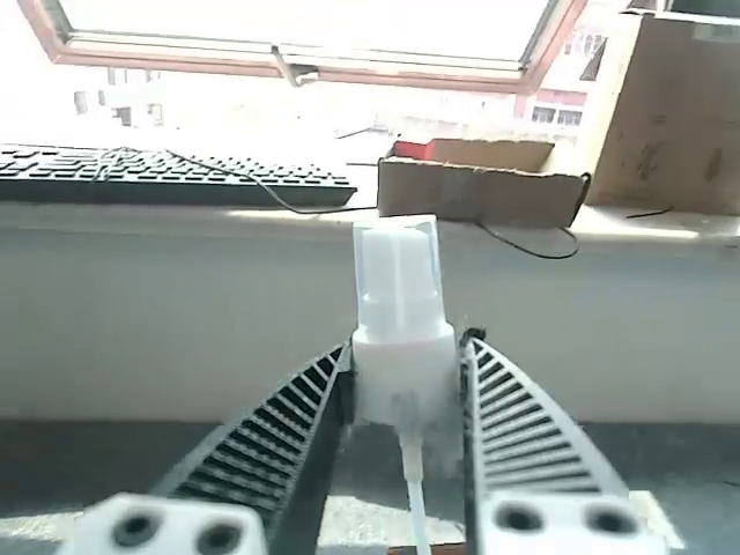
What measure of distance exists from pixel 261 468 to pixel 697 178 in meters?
0.61

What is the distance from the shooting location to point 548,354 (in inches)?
23.69

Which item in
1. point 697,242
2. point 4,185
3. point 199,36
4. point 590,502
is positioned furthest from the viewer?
point 199,36

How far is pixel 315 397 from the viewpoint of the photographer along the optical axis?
118mm

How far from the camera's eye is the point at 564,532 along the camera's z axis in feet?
0.24

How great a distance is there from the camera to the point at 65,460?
21.10 inches

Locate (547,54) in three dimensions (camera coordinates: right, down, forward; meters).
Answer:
(0.301, -0.378, 0.889)

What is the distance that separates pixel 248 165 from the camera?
0.50 meters

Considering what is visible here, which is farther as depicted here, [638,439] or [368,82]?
[368,82]

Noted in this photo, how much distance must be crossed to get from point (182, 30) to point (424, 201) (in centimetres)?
56.9

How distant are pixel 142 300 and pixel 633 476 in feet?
1.82

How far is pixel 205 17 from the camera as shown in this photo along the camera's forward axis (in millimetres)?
802

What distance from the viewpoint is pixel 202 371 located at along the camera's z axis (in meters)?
0.57

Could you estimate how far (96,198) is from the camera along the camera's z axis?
46.1 cm

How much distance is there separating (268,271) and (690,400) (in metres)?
0.54

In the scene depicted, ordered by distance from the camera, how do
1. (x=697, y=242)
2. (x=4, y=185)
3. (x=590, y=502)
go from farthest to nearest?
(x=697, y=242) → (x=4, y=185) → (x=590, y=502)

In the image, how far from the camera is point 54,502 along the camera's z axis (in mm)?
491

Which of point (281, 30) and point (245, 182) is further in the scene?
point (281, 30)

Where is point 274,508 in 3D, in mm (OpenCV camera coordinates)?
(-15, 37, 84)

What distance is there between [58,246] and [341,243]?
0.27 metres

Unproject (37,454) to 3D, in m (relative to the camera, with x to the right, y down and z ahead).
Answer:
(-0.343, 0.183, 0.539)

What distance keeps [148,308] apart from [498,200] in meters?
0.36
